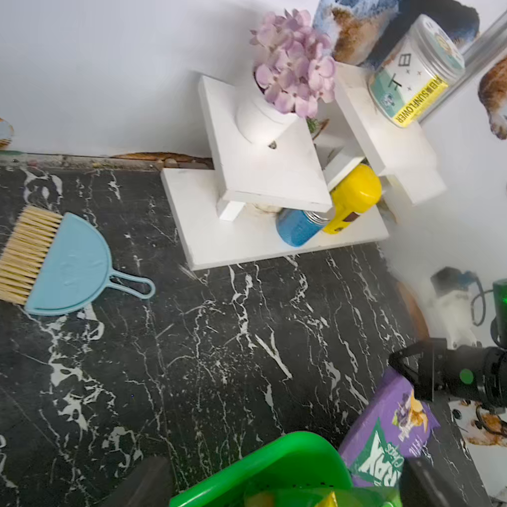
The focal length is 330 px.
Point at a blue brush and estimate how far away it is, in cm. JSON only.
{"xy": [51, 274], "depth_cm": 36.9}
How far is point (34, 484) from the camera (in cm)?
30.6
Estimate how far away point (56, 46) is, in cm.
32.9
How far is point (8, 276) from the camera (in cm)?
34.7
